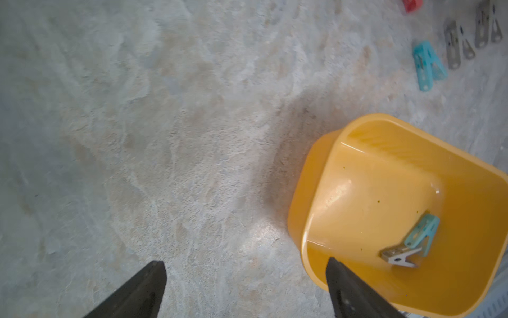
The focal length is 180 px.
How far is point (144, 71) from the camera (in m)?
0.180
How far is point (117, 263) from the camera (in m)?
0.193
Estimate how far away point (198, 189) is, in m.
0.200
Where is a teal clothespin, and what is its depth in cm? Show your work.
Location: (426, 229)
Endpoints: (415, 247), (433, 215)
Span in pixels = √((433 − 415)² + (247 − 215)²) = 37 px
Real span ≈ 4.8 cm
Distance from the camera = focal length × real span / span in pixels = 180 × 4.8 / 37 = 23.4 cm
